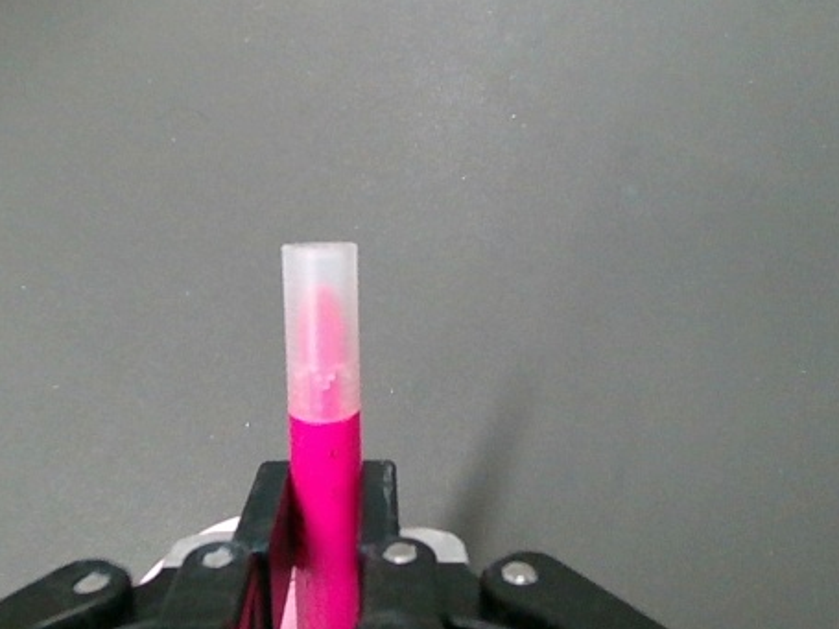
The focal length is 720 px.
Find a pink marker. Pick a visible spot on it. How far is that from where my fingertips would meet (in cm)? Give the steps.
Where the fingertips would meet: pixel (329, 536), depth ≈ 16.4 cm
Pink marker: pixel (318, 268), depth ≈ 14.3 cm
Forward = object depth - fingertip depth = 14.3 - 16.4 = -2.1 cm
Right of the fingertips ≈ -0.1 cm
Down from the fingertips ≈ -6.2 cm
Total distance = √(forward² + right² + down²) = √((-2.1)² + (-0.1)² + (-6.2)²) = 6.5 cm
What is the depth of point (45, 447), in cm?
28.4
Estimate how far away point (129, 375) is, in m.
0.300
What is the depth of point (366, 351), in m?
0.308
